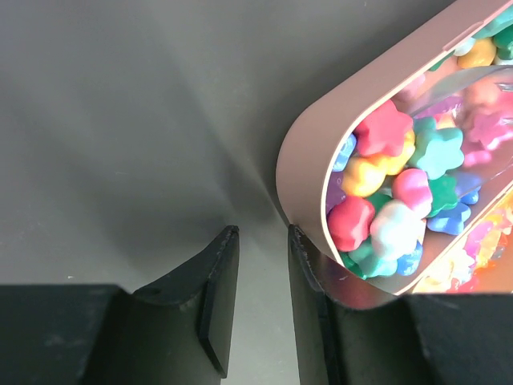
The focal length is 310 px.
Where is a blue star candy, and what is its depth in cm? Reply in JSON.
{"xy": [450, 220], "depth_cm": 16.7}
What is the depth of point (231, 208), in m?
0.15
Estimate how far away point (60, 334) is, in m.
0.03
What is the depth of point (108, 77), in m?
0.11
